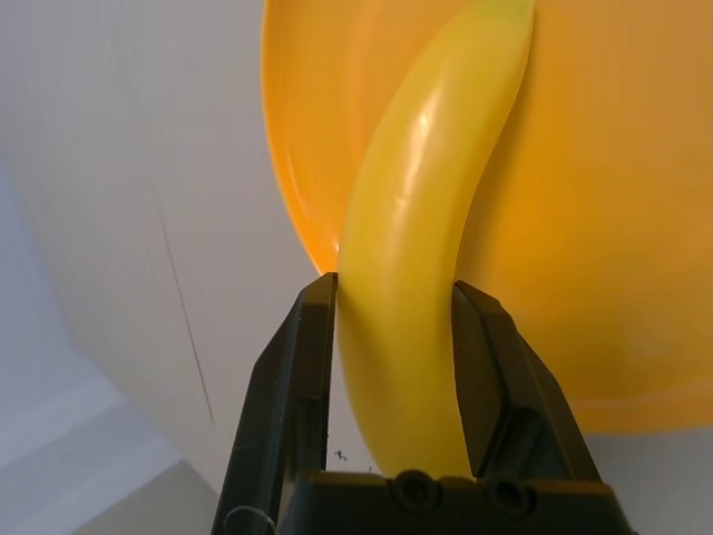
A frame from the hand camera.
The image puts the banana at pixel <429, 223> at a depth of 4.4 inches.
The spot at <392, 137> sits 4.5 inches from the camera.
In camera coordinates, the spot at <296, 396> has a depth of 3.1 inches.
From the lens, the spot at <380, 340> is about 4.5 inches away.
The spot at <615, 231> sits 4.8 inches from the camera.
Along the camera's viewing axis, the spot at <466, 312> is 4.3 inches out.
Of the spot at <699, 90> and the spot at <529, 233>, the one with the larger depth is the spot at <529, 233>.
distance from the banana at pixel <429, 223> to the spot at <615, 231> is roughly 2.2 inches
